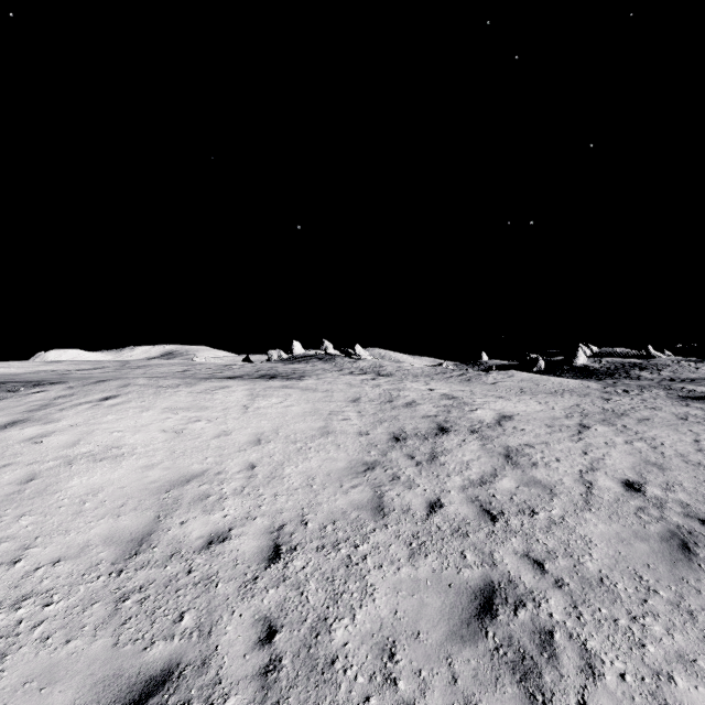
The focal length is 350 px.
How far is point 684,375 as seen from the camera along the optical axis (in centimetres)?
4222

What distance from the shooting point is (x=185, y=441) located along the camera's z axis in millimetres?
9094

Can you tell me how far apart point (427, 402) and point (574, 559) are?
10.8m

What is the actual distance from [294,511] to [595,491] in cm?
674

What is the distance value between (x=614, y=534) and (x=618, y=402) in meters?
16.4

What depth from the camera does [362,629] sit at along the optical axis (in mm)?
4289

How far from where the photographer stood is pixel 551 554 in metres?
5.77

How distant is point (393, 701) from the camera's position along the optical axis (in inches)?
139

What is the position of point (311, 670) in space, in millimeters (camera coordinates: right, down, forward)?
(-444, 3413, 3785)

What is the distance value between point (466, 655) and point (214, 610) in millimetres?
3078

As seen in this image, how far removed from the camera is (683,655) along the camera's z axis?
13.4ft

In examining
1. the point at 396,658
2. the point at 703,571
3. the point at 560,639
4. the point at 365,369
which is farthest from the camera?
the point at 365,369

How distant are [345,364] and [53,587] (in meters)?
33.4

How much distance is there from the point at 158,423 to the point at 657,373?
183 ft

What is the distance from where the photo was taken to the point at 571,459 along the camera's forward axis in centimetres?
985

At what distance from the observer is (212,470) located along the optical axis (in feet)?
25.5

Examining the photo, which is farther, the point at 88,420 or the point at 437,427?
the point at 437,427

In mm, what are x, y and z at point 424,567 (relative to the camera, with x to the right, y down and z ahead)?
(1096, 3272, 5355)

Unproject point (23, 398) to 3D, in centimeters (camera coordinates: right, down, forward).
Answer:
(-984, 137, 1055)

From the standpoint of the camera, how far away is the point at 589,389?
25.3 m

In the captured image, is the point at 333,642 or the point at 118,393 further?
the point at 118,393

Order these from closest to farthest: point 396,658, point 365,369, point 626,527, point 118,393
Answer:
point 396,658
point 626,527
point 118,393
point 365,369
